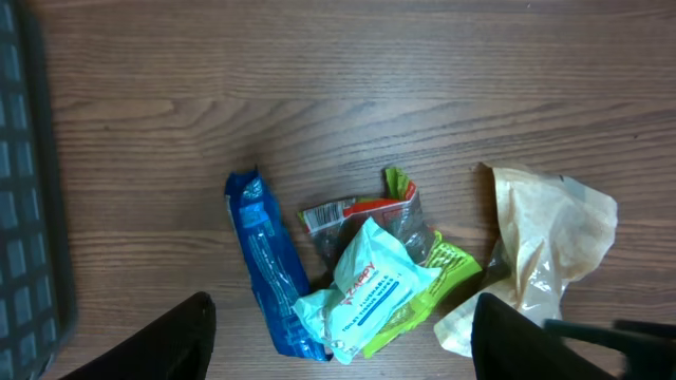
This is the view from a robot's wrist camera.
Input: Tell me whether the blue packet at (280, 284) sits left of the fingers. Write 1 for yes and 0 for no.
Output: 1
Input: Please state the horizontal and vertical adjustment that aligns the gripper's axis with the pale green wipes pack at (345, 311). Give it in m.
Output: Shift 0.006 metres right and 0.136 metres down.
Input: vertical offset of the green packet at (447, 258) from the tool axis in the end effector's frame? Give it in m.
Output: It's 0.131 metres down.
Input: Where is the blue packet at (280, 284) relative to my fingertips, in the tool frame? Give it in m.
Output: Go 0.052 metres left, 0.136 metres down and 0.165 metres forward.
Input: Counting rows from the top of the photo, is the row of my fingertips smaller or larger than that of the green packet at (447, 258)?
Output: The row number is larger for the fingertips.
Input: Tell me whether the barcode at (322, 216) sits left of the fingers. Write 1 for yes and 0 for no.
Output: 1
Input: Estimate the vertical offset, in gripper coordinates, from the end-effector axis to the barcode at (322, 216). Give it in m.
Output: The up/down offset of the barcode at (322, 216) from the tool axis, in the gripper's own frame, is 0.087 metres down.
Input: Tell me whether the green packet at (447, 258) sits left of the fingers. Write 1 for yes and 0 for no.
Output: 0
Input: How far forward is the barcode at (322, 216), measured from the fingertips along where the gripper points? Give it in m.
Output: I'd say 0.200 metres.
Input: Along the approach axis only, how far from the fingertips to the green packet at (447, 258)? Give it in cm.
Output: Roughly 19.8 centimetres.
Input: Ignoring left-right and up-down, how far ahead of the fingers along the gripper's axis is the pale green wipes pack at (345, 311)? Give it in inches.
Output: Estimated 5.2 inches.
